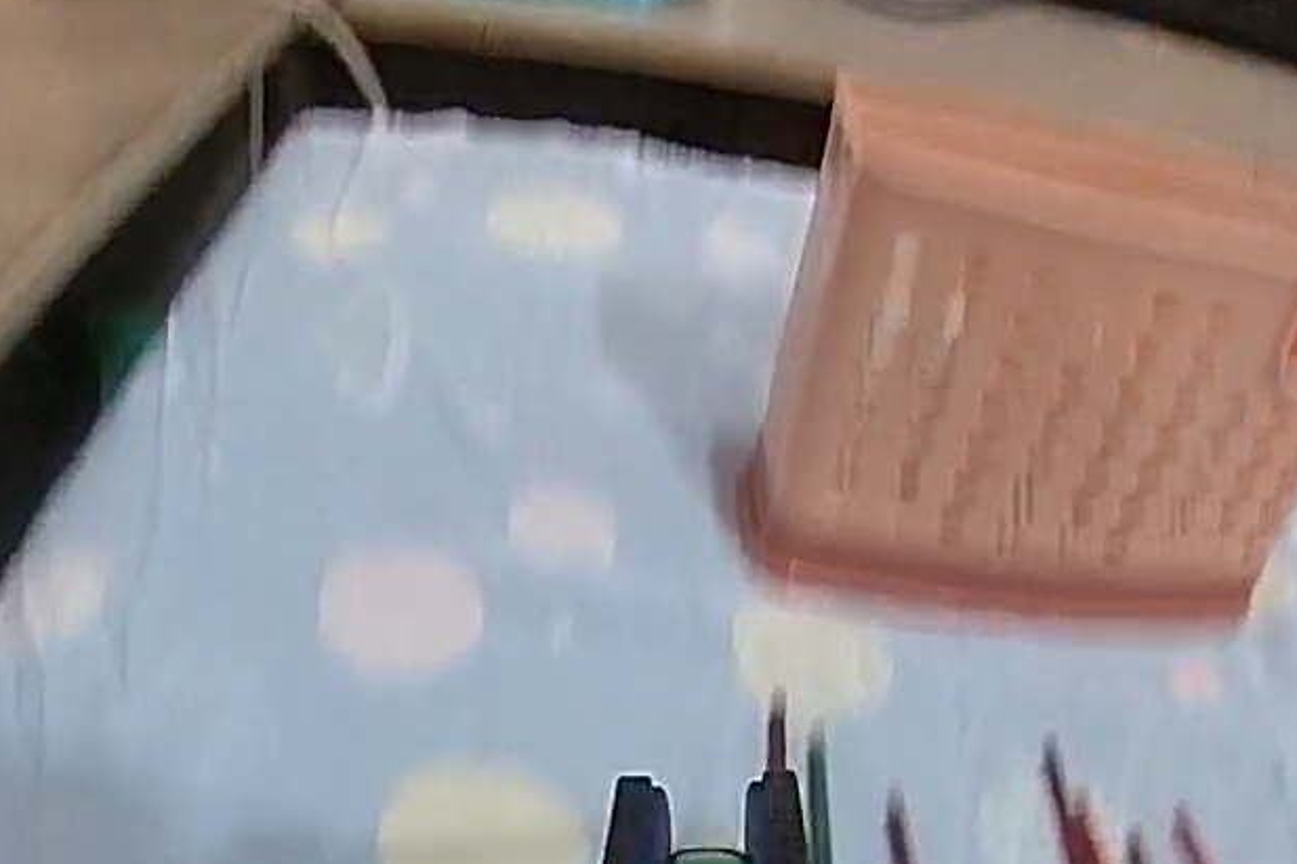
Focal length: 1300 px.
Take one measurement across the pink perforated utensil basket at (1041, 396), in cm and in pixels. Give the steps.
Physical size ≈ 15.9 cm
Edges: (1020, 614), (1106, 128)
Apparent size = sqrt((1106 - 1020)^2 + (614 - 128)^2) = 494 px
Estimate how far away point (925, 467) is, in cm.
38.3
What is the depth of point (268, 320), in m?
0.471
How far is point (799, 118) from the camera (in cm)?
78.6
